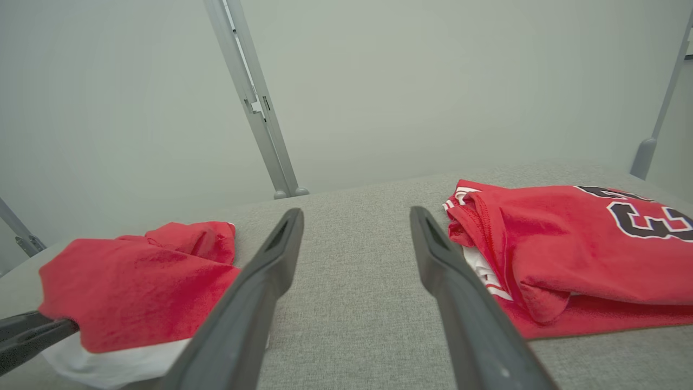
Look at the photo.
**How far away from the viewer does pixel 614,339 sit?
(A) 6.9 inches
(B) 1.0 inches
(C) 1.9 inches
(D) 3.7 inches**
(A) 6.9 inches

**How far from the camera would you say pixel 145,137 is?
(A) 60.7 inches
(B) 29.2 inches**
(B) 29.2 inches

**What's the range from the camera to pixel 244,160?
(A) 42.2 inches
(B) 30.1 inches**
(B) 30.1 inches

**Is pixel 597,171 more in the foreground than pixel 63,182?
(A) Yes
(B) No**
(A) Yes

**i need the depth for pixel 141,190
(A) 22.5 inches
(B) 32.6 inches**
(B) 32.6 inches

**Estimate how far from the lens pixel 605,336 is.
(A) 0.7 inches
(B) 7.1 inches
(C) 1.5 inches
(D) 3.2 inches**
(B) 7.1 inches

